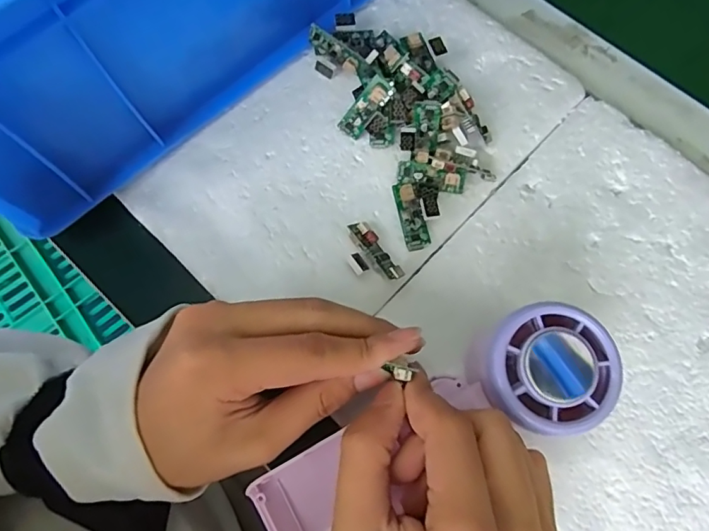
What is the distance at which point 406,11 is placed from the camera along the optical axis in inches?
13.06

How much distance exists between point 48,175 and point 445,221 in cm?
21.4

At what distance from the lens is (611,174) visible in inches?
11.63

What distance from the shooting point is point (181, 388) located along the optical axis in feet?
0.635

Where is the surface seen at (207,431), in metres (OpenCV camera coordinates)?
(-0.058, 0.066, 0.203)

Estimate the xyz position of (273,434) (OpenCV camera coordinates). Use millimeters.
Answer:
(-35, 72, 218)

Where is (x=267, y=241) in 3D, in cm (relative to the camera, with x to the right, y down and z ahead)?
(-4.9, -1.3, 28.6)

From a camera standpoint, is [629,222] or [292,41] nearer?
[629,222]

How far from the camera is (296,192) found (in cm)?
29.8

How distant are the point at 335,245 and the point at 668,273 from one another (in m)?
0.185

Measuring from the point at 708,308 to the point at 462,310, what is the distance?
5.20 inches

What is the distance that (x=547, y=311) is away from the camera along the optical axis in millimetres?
217

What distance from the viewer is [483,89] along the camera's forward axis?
0.312 metres

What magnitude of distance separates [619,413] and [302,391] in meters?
0.164

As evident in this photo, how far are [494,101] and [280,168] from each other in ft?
0.449

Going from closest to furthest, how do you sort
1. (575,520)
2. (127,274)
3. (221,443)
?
1. (221,443)
2. (575,520)
3. (127,274)

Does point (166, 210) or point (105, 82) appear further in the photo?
point (166, 210)

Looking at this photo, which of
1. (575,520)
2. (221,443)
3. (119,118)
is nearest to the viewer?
(221,443)

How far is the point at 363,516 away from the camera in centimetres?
18.6

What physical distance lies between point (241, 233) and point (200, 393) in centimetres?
11.8

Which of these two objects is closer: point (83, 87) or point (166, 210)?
point (83, 87)

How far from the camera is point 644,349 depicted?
10.39 inches

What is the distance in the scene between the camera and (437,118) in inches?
10.90
